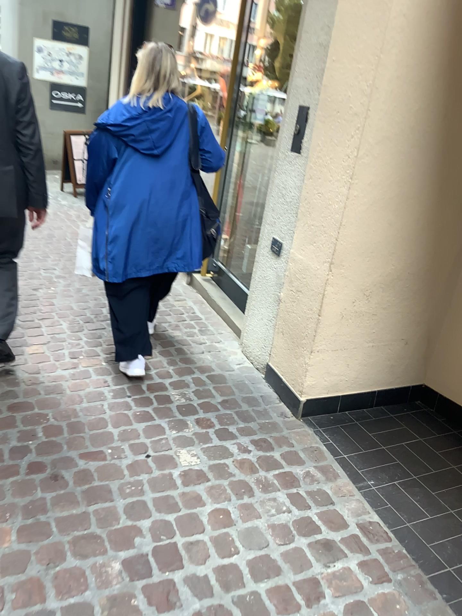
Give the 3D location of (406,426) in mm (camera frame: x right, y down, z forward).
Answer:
(819, 578, 2379)

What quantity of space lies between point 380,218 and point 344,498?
1.11m

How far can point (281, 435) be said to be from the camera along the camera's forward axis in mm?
2246

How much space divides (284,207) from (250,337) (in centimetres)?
74

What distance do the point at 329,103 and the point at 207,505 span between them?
1.61m

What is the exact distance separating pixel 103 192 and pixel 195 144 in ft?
1.61

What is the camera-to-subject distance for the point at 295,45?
2.30m

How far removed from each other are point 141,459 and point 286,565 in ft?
2.24

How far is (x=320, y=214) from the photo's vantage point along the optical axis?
2273 mm

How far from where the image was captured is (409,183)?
6.89 ft

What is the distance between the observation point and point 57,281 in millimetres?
3738

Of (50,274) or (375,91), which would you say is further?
(50,274)

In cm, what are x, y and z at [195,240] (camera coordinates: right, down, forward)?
(-18, -31, 259)

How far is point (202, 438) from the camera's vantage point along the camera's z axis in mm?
2174

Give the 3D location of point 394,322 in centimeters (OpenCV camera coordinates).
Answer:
(77, 10, 239)

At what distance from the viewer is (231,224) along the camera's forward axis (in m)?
3.85

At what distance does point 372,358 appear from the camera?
2.44m

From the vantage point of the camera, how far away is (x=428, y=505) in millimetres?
1896

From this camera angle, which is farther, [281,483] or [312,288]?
[312,288]

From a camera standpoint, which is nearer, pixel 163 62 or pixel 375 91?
pixel 375 91

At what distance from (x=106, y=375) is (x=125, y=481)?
80 cm

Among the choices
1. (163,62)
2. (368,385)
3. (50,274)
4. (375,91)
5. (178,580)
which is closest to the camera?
(178,580)

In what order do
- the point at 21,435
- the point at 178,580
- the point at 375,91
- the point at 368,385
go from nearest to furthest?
the point at 178,580 → the point at 375,91 → the point at 21,435 → the point at 368,385
